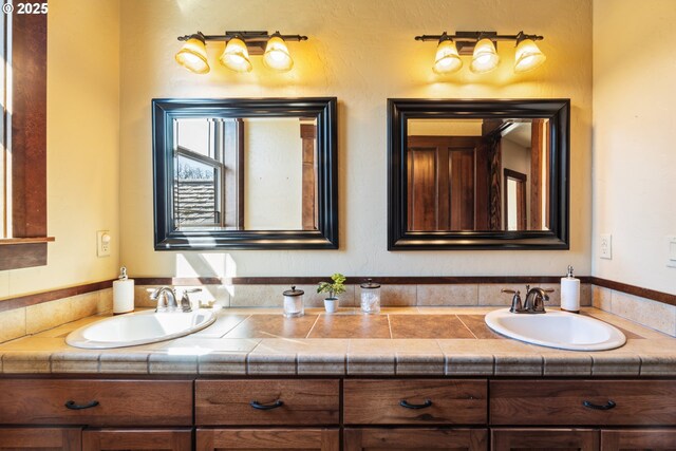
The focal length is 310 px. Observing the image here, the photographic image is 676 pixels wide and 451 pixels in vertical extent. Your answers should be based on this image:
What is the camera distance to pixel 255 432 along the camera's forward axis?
3.20 feet

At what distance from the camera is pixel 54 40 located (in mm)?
1239

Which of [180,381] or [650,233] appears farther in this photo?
[650,233]

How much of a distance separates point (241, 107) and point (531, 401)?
1.64 m

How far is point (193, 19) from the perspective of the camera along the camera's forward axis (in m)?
1.55

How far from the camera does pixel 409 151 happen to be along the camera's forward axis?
5.00 feet

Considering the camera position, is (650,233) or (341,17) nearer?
(650,233)

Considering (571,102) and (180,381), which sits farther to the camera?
(571,102)

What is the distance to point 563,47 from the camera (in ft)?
5.02

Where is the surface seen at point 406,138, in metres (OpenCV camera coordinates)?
(0.33, -0.42, 1.52)

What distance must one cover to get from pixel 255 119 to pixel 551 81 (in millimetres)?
1463

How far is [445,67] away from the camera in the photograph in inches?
56.9

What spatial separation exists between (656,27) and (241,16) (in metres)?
1.75

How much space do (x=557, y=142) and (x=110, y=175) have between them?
7.07 ft

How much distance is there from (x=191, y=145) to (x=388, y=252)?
43.5 inches

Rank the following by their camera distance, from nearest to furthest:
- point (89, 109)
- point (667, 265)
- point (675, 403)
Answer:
1. point (675, 403)
2. point (667, 265)
3. point (89, 109)

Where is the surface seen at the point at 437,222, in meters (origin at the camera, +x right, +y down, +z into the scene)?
(0.49, -0.02, 1.53)

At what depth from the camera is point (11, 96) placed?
3.67ft

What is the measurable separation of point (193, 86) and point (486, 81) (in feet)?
4.72

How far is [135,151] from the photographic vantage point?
5.10 ft

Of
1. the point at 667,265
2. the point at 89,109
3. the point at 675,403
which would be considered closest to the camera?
the point at 675,403

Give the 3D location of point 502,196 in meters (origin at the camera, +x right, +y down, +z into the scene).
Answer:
(0.79, -0.14, 1.51)

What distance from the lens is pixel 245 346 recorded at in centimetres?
104
